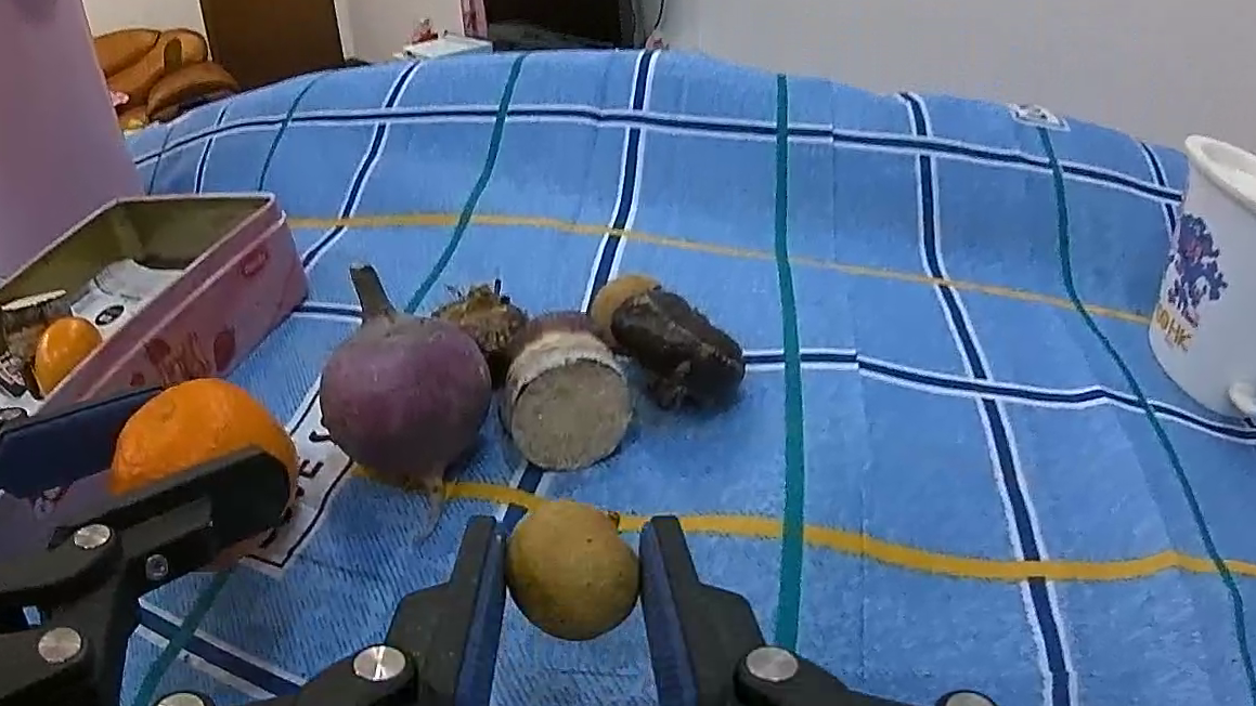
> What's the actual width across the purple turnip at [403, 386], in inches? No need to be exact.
approx. 2 inches
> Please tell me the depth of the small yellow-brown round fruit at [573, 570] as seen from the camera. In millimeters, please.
approx. 110 millimeters
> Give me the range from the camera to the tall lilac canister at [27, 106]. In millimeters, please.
approx. 292 millimeters
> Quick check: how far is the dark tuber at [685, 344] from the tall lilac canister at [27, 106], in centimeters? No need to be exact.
approx. 42 centimeters
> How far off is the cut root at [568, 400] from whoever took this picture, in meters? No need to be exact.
approx. 0.19 meters
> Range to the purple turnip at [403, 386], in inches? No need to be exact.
approx. 7 inches
